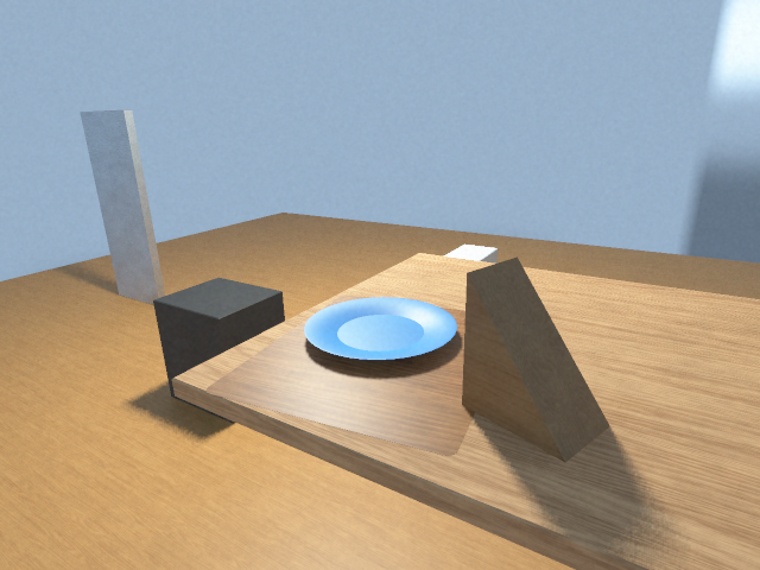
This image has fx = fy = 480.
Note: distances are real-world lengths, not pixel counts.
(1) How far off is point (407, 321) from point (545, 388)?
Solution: approx. 325 millimeters
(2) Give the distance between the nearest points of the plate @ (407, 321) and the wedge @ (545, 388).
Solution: approx. 99 millimeters
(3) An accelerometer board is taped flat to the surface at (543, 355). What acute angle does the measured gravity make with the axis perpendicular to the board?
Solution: approx. 51°
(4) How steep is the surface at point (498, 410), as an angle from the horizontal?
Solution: approx. 90°
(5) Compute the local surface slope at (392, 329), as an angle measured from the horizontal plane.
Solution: approx. 0°
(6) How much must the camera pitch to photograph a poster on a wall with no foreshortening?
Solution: approx. 19°
